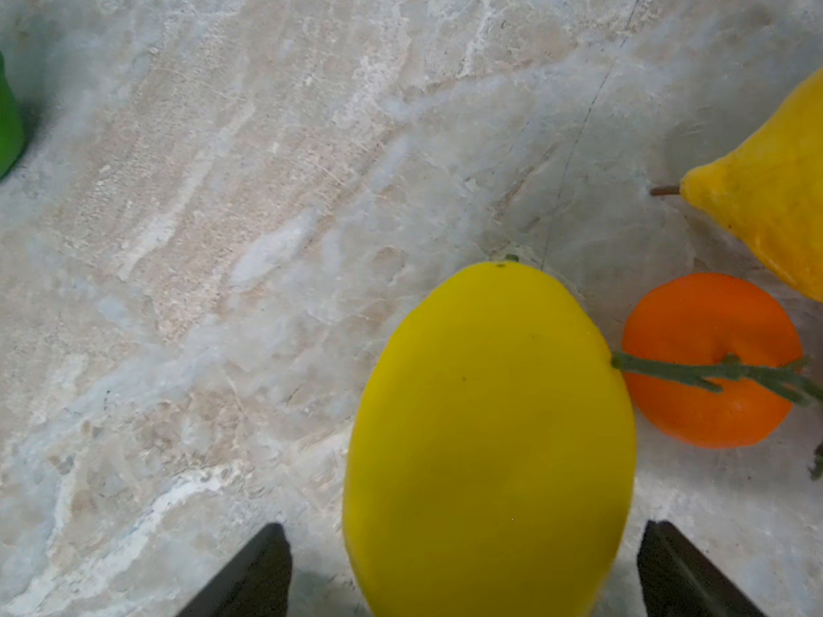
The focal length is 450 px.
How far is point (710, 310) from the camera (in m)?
0.115
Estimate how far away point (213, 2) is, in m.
0.188
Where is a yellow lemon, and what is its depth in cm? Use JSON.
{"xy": [488, 451], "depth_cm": 8.8}
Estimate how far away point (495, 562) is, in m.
0.084
